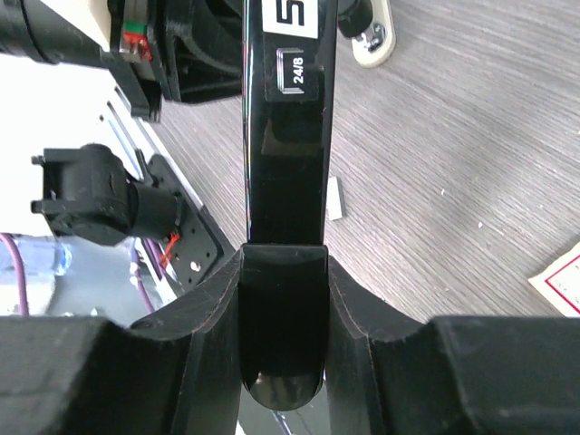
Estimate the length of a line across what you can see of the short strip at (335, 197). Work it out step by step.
True span ≈ 3.8 cm
Edges: (335, 176), (335, 219)
Span in the image = 219 - 176 = 43 px
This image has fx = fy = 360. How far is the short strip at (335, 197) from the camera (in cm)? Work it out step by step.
Distance = focal length × true span / span in the image = 360 × 3.8 / 43 = 31.8 cm
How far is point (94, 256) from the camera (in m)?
0.559
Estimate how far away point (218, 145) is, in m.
0.418
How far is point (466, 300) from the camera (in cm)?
23.7
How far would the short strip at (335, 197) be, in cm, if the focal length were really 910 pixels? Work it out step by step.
Distance = focal length × true span / span in the image = 910 × 3.8 / 43 = 80.4 cm
